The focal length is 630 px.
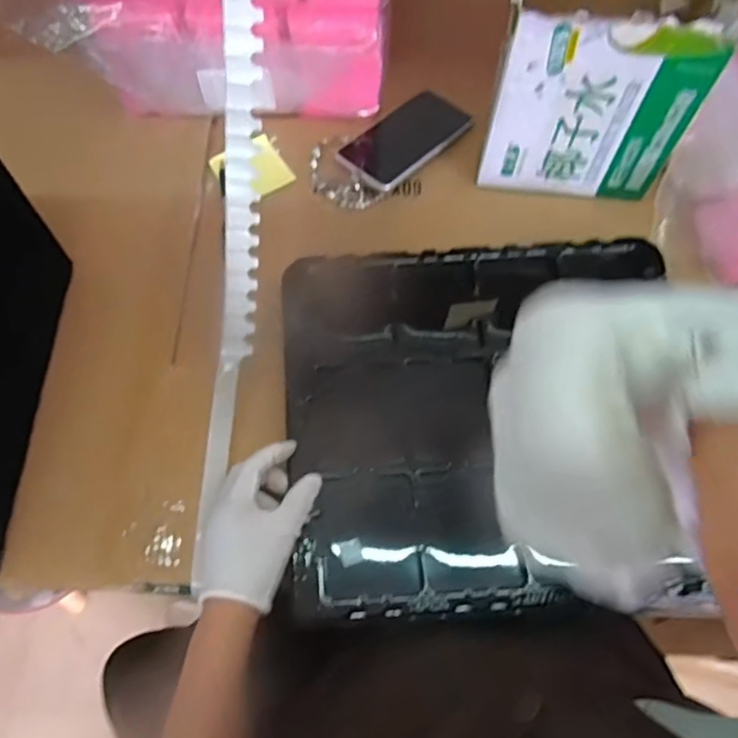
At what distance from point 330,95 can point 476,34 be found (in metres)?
0.291

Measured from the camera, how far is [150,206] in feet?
2.282

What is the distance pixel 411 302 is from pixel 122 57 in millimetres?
407

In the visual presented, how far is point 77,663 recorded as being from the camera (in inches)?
47.60

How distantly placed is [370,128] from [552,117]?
9.09 inches

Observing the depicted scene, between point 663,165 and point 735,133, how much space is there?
0.214 ft

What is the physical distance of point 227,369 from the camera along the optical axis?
56.8cm

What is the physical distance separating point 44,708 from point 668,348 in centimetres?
140.4

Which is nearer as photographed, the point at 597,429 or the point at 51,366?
the point at 597,429

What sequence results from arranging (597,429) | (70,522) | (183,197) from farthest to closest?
(183,197) > (70,522) > (597,429)

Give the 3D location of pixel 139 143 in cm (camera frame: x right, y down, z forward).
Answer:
(-28.0, -27.5, 74.8)

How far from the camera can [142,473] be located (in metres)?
0.587

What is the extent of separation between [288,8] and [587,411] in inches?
25.76

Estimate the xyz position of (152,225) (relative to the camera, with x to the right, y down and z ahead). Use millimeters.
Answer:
(-241, -160, 683)

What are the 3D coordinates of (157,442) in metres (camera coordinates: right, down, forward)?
(-0.206, 0.071, 0.598)

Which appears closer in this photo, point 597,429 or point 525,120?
point 597,429

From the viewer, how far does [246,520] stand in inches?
19.16

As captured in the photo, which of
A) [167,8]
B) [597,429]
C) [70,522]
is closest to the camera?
[597,429]

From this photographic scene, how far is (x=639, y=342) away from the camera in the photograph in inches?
4.66

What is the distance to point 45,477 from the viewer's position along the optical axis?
564mm

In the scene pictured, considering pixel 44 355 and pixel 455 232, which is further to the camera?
pixel 455 232

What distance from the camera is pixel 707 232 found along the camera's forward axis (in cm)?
66.0

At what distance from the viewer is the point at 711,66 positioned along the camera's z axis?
0.545m
